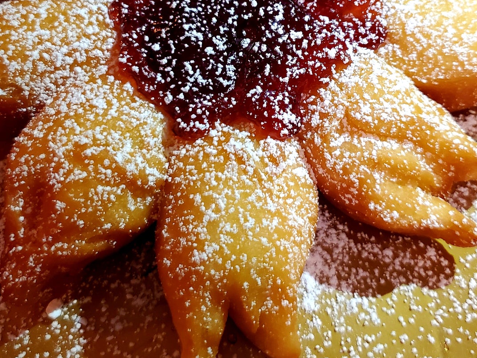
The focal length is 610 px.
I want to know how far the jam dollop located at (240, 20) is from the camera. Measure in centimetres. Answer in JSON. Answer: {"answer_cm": 12.7}
